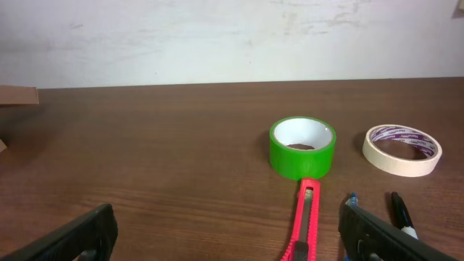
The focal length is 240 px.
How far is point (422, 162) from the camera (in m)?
0.297
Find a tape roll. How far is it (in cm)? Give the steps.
Location: (299, 163)
Endpoints: (270, 148), (333, 148)
Size in the image = 333 - 270 = 63 px
True size ≈ 8.2 cm
Distance = focal length × true size / size in the image = 240 × 8.2 / 63 = 31.2 cm
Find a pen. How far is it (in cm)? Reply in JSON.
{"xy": [404, 225], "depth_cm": 24.6}
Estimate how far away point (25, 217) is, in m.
0.319
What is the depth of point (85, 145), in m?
0.454
